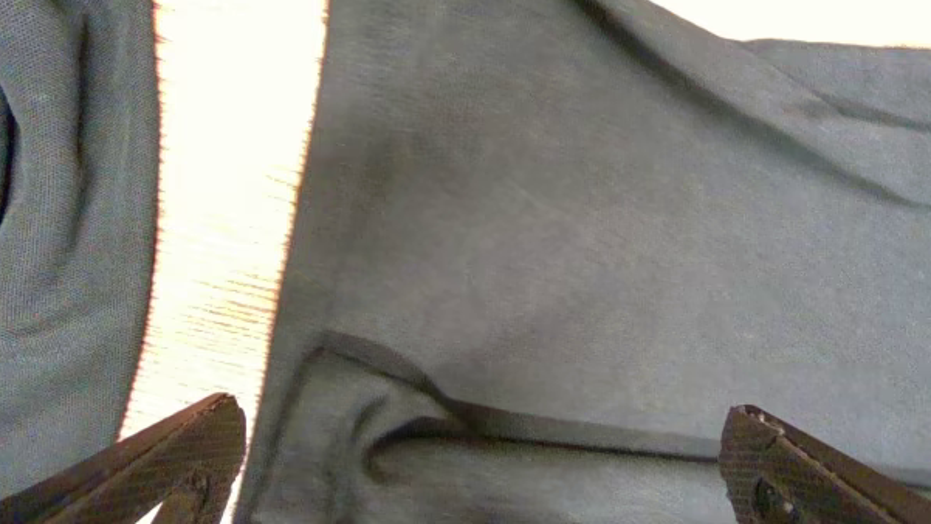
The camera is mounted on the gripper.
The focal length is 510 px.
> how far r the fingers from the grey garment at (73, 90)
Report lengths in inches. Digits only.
6.1
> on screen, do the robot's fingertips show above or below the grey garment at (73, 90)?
below
